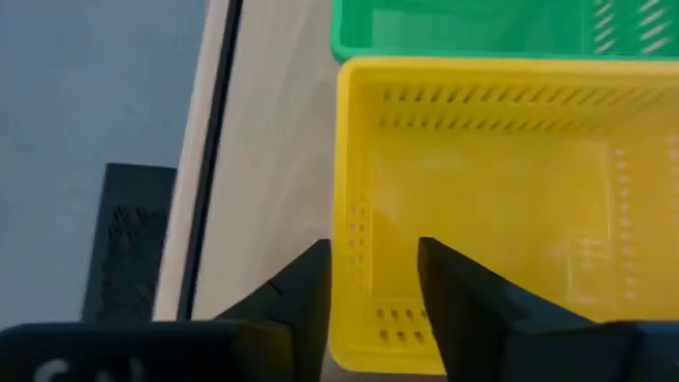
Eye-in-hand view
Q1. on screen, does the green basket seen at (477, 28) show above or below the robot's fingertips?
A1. above

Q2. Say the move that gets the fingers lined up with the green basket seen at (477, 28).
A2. right: 6.7 centimeters and up: 7.8 centimeters

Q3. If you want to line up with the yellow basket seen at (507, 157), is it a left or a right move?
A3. right

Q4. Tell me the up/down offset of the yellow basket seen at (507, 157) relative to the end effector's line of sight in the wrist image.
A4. up: 1.2 centimeters

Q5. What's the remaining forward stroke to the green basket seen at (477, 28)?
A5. 12.1 centimeters

